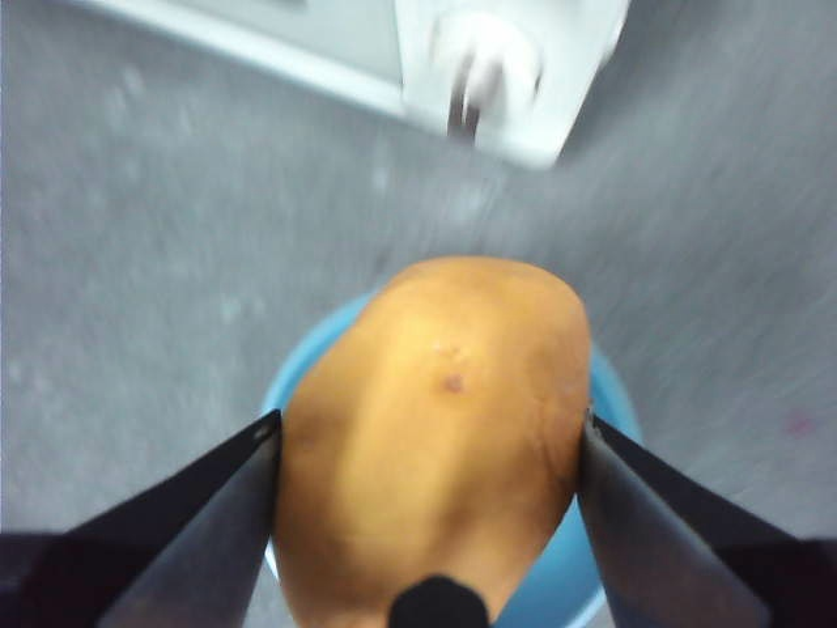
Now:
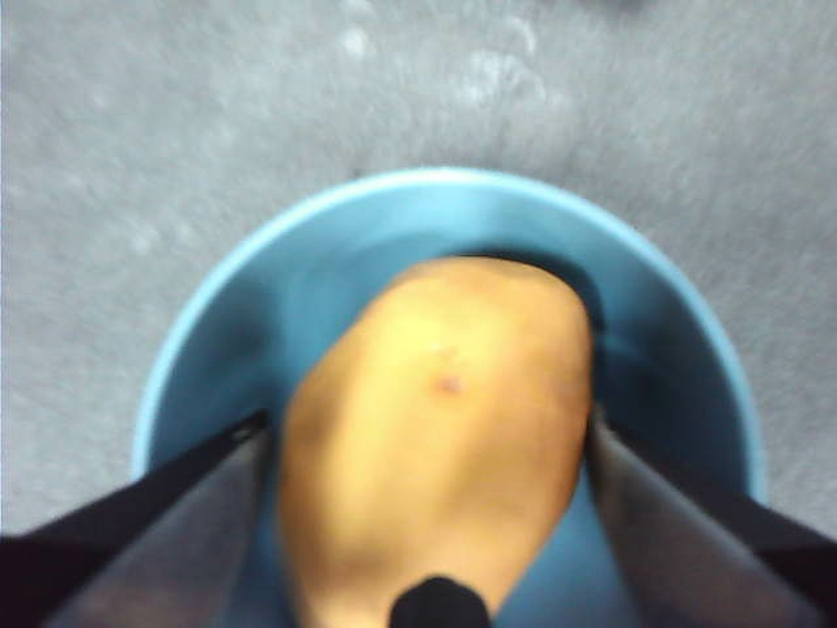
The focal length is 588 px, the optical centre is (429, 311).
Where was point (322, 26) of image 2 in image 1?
[357, 165]
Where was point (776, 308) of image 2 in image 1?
[672, 364]
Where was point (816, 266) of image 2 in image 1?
[700, 335]
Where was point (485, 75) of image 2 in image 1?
[471, 200]
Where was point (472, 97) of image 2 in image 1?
[462, 214]
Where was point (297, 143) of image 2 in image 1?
[339, 245]
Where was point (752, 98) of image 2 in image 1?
[655, 218]
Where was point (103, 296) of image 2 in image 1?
[201, 352]
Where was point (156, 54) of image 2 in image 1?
[240, 182]
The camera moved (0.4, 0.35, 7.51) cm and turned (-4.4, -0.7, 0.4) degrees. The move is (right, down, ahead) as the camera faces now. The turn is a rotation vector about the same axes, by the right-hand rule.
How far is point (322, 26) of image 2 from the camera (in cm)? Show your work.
Same point in image 1: (357, 165)
Lens distortion: small
Corrected for the turn = (357, 165) rotated by (4.4, 0.7, -0.4) degrees = (362, 117)
Parallax in y = 117 - 26 = 91 px
Pixels from centre = 117 - 311 = -194 px
Depth = (focal length * move down - pixels from centre * move ahead) / parallax = (588 * 0.35 - (-194) * 7.51) / 91 = (205.8 - (-1456.94)) / 91 = 1662.74 / 91 = 18.3 cm
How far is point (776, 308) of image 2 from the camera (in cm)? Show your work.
Same point in image 1: (672, 364)
Lens distortion: small
Corrected for the turn = (672, 364) rotated by (4.4, 0.7, -0.4) degrees = (680, 317)
Parallax in x = 680 - 776 = -96 px
Pixels from centre = 680 - 429 = 251 px
Depth = (focal length * move right - pixels from centre * move ahead) / parallax = (588 * 0.4 - 251 * 7.51) / (-96) = (235.2 - 1885.01) / (-96) = -1649.81 / (-96) = 17.2 cm
